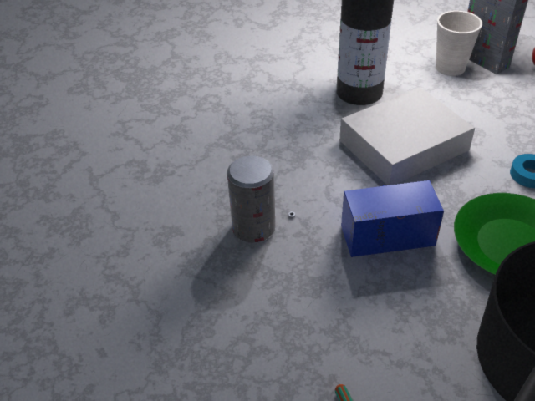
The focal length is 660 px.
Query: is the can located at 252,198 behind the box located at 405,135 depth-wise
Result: Nope
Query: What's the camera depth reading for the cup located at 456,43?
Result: 1223mm
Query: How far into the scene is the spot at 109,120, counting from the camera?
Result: 1211mm
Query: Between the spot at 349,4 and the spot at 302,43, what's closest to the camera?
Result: The spot at 349,4
